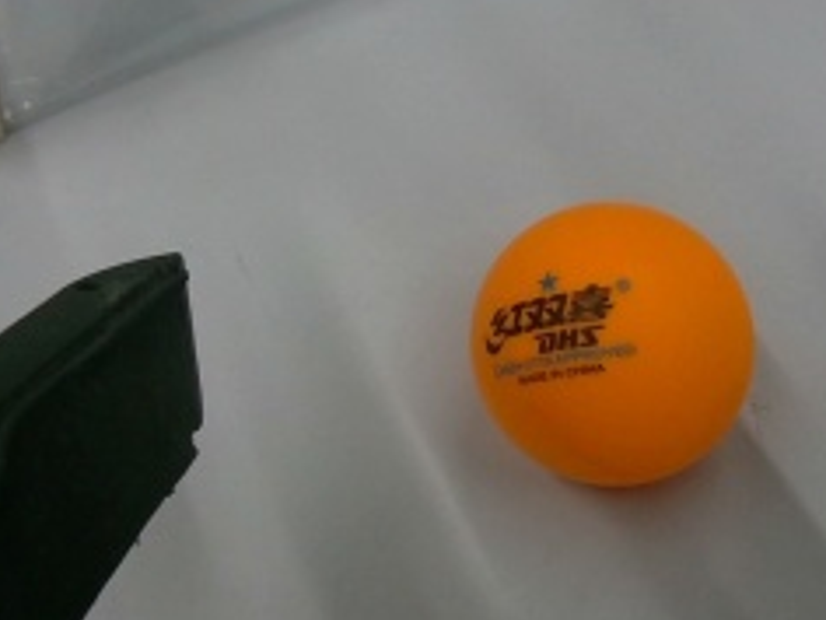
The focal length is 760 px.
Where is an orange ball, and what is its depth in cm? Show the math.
Position in the image: (610, 331)
Opposite edges: (512, 243), (713, 444)
Size in the image = √((713 − 512)² + (444 − 243)²) = 284 px
Real size ≈ 3.7 cm
Depth = focal length × real size ÷ size in the image = 760 × 3.7 ÷ 284 = 9.9 cm
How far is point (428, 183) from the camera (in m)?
0.145
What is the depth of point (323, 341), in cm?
13.0
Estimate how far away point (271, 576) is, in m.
0.112
